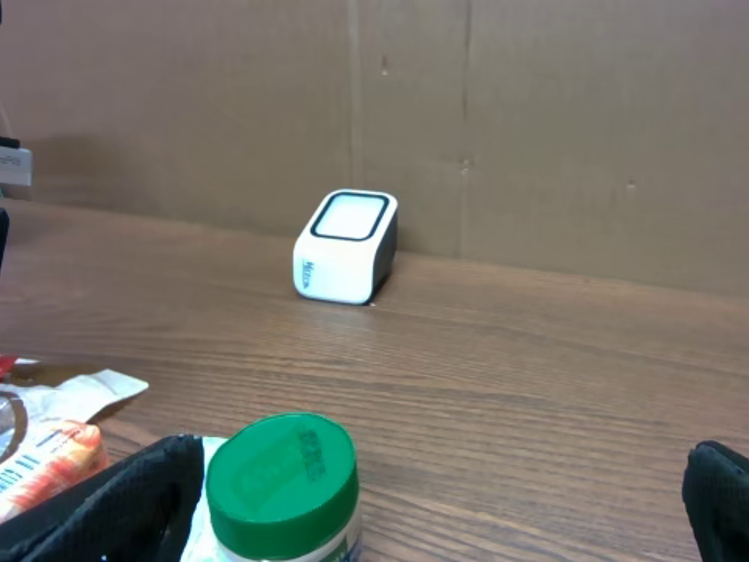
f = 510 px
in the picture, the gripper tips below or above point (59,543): above
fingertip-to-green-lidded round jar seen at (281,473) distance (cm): 15.6
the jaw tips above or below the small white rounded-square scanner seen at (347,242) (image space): below
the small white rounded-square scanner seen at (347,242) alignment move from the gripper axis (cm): 10.4 left / 11.2 down
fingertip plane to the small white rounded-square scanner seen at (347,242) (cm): 42.1
